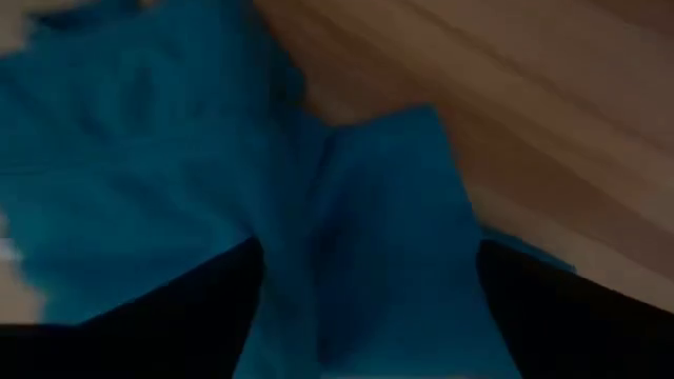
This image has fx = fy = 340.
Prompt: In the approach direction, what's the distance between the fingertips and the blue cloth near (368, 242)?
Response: 3.4cm

